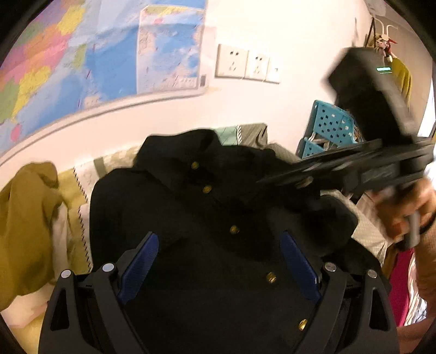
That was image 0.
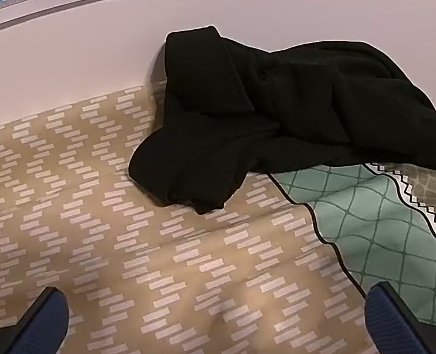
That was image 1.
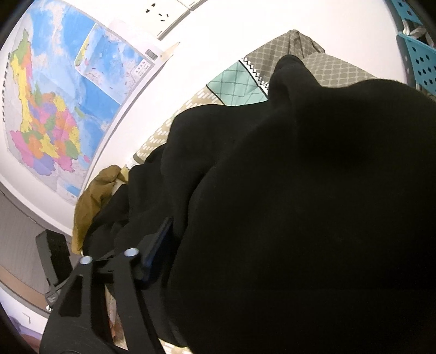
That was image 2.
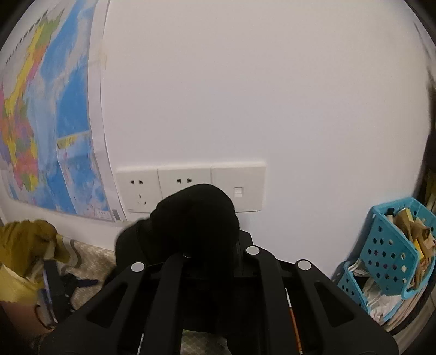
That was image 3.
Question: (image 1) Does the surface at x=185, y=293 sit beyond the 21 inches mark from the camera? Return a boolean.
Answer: false

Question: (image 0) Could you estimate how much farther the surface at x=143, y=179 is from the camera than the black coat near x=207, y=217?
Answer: The distance from the camera to the surface at x=143, y=179 minus the distance to the black coat near x=207, y=217 comes out to 1.8 inches.

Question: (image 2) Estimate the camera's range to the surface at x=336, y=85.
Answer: The estimated depth of the surface at x=336, y=85 from the camera is 4.7 inches.

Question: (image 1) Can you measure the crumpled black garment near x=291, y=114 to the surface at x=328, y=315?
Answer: Going straight from the crumpled black garment near x=291, y=114 to the surface at x=328, y=315 covers 6.0 inches.

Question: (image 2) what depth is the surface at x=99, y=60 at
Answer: Seen from the camera, the surface at x=99, y=60 lies at a depth of 9.1 inches.

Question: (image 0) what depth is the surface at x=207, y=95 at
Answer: The scene depth at the surface at x=207, y=95 is 14.2 inches.

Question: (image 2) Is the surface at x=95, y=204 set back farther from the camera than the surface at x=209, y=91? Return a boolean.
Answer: true

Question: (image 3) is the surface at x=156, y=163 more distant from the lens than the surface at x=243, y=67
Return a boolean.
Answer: true

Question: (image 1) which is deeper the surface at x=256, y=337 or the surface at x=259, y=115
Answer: Depth comparison of the surface at x=256, y=337 and the surface at x=259, y=115: the farther is the surface at x=259, y=115.

